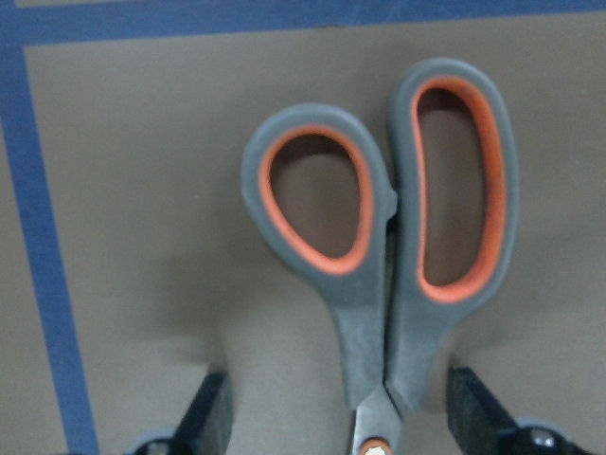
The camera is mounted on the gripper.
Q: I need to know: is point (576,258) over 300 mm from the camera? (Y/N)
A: N
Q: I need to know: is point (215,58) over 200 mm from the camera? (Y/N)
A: N
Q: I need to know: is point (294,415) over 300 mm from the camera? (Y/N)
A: N
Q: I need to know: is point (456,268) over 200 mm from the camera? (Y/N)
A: N
